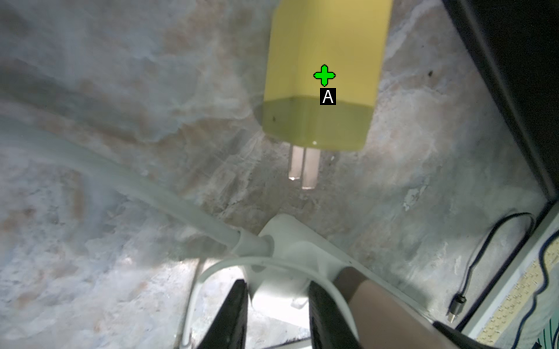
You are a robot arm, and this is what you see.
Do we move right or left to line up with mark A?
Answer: Right!
